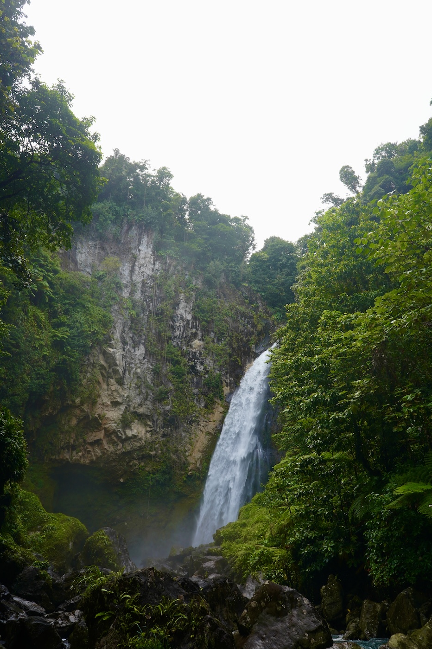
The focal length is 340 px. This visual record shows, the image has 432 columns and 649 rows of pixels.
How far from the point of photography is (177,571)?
11294 mm

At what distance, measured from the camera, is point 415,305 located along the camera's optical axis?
204 inches

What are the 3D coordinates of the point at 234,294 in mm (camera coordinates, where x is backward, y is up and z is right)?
(-25822, 2208, 1417)

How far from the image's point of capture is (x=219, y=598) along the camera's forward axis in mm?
5947

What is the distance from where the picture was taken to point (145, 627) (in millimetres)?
3742

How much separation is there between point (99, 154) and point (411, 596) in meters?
10.6

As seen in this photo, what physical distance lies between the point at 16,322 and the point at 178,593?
38.1 feet

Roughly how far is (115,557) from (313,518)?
761 cm

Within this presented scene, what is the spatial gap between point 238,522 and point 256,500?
1.10 metres

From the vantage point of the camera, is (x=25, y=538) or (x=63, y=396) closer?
(x=25, y=538)

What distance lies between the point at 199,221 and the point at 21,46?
69.2 feet

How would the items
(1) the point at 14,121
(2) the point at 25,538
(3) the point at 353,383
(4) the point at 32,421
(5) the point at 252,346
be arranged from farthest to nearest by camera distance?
(5) the point at 252,346, (4) the point at 32,421, (2) the point at 25,538, (1) the point at 14,121, (3) the point at 353,383

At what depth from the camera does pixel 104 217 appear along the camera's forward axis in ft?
75.5

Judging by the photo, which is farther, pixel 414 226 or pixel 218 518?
pixel 218 518

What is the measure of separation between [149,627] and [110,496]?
550 inches

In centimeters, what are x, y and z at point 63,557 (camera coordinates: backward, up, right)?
(-1026, -700, -458)

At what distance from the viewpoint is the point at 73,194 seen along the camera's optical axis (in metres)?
8.75

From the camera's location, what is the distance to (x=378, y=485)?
5899 millimetres

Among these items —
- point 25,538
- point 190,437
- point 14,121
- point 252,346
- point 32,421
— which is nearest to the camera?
point 14,121

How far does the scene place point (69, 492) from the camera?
15509mm

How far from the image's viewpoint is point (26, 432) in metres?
13.7

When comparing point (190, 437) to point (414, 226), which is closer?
point (414, 226)

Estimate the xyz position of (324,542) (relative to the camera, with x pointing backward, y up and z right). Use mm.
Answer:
(-6084, -3920, 1957)
